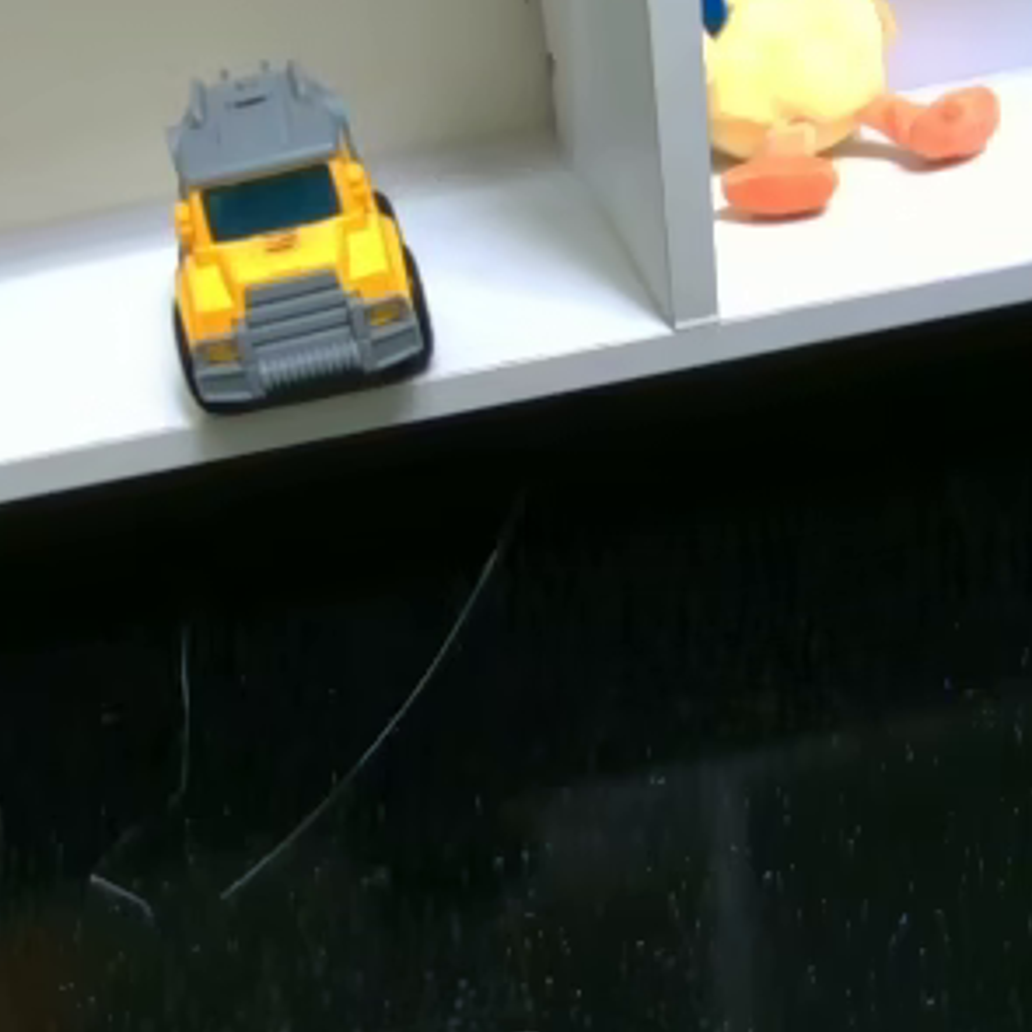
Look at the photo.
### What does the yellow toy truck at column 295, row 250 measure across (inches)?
Looks like 2.1 inches.

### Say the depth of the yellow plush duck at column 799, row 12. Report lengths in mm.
Maybe 341 millimeters.

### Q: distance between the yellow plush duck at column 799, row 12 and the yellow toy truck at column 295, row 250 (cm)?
Close to 17.9 centimeters.

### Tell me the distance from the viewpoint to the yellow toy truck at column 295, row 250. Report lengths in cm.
The camera is 27.2 centimeters from the yellow toy truck at column 295, row 250.

